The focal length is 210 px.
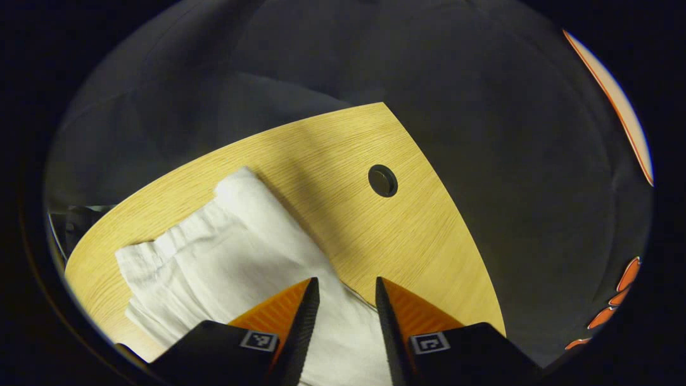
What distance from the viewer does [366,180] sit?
0.30 meters

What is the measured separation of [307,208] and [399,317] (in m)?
0.18

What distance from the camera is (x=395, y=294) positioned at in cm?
11.1

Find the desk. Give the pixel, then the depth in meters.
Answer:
(350, 152), 0.309 meters

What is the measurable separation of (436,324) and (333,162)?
25.6cm

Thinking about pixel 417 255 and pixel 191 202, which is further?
pixel 417 255

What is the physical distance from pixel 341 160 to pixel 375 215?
10.4 cm

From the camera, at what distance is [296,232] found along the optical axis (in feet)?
0.72

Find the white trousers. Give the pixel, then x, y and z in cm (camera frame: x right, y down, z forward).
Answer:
[229, 255], at (-12.0, 7.2, 18.0)

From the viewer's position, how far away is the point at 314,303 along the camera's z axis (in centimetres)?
11.6

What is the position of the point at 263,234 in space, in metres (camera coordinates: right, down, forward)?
(-0.087, 0.050, 0.205)

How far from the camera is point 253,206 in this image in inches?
8.24

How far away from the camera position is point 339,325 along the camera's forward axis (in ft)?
0.64

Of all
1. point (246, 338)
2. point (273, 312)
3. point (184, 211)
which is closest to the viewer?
point (246, 338)

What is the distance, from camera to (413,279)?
27.1 centimetres

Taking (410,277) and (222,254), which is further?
(410,277)

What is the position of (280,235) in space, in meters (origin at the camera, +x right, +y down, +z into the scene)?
(-0.070, 0.053, 0.212)

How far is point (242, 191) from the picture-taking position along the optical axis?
0.684 ft

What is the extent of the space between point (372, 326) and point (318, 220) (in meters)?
0.18
